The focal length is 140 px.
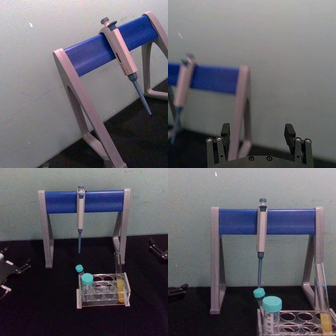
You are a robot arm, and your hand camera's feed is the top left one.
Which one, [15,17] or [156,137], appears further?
[15,17]

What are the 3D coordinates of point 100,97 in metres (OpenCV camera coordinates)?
(0.053, 0.043, 0.449)

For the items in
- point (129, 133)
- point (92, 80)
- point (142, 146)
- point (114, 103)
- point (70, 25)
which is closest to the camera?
point (142, 146)

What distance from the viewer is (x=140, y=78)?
466 mm

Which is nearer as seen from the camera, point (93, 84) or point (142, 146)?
point (142, 146)

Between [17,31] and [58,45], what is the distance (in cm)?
10.5

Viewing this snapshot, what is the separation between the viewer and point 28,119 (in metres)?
0.379

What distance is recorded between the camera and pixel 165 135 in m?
0.261

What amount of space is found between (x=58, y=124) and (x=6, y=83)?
0.620 feet

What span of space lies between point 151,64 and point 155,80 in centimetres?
6.3

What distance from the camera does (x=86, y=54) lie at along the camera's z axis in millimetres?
208

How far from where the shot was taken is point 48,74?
1.216ft

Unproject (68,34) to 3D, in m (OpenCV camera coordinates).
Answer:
(-0.041, -0.133, 0.368)

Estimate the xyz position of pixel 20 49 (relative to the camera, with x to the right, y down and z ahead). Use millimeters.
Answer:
(-157, -86, 327)

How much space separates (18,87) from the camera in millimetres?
347

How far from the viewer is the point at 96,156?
0.964 feet

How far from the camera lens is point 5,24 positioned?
0.301 m

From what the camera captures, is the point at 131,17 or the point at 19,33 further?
the point at 131,17

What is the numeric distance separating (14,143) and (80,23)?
384 mm

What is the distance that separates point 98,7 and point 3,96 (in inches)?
13.79

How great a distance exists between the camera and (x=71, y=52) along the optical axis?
7.82 inches

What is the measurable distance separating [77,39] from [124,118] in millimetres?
241

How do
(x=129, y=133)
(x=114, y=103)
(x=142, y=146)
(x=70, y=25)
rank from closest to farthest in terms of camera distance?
(x=142, y=146), (x=129, y=133), (x=70, y=25), (x=114, y=103)
